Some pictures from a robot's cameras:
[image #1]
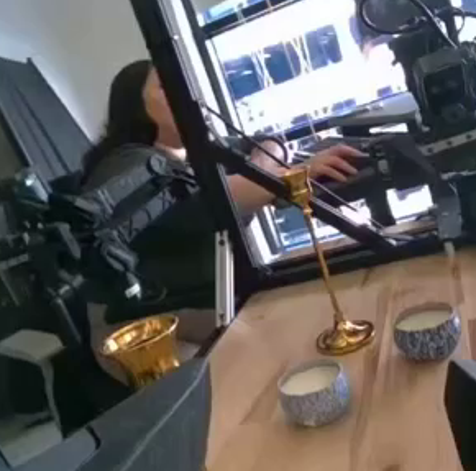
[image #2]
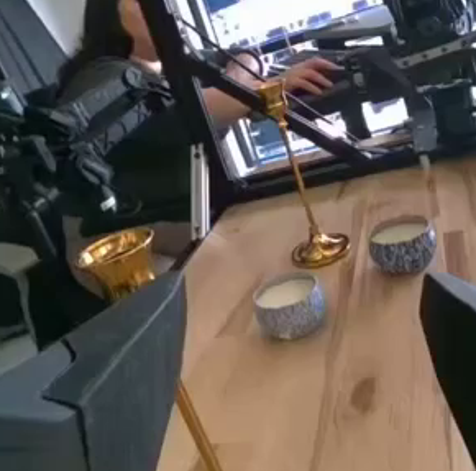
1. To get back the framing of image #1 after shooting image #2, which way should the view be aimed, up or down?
up
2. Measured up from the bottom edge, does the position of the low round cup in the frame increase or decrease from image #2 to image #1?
decrease
